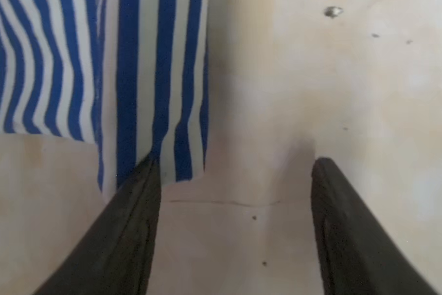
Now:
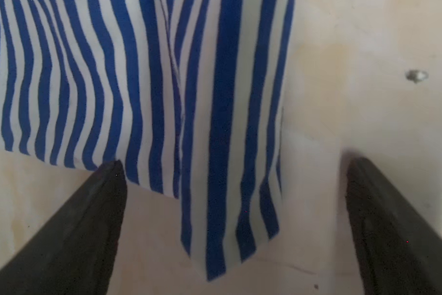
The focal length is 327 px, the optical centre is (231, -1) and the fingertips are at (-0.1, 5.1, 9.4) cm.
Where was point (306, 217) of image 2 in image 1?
[243, 155]
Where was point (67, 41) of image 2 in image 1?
[0, 4]
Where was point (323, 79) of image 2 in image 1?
[253, 22]
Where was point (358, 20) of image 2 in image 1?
out of view
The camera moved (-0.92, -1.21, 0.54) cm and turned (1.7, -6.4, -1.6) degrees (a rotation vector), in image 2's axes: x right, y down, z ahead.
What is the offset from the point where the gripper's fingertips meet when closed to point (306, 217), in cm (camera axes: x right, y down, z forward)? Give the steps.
In image 1: (243, 155)
Lens distortion: small, but non-square pixels can throw off triangulation
Estimated depth ≈ 10.8 cm
Right of the camera ≈ 2.5 cm
Down from the camera ≈ 6.7 cm
Offset = (right, down, depth) - fingertips = (2.5, 6.7, 10.8) - (-0.1, 5.1, 9.4) = (2.6, 1.6, 1.4) cm
Would the fingertips close on that exact spot? no
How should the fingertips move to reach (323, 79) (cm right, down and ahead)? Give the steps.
In image 1: (253, 22)
Lens distortion: small, but non-square pixels can throw off triangulation
Estimated depth ≈ 9.9 cm
Right of the camera = (x - centre x) * depth / focal length = (323 - 231) * 9.9 / 327 = 2.8 cm
Down from the camera = (y - centre y) * depth / focal length = (79 - (-1)) * 9.9 / 327 = 2.4 cm
Offset = (right, down, depth) - fingertips = (2.8, 2.4, 9.9) - (-0.1, 5.1, 9.4) = (2.9, -2.7, 0.5) cm
Would the fingertips close on that exact spot? no
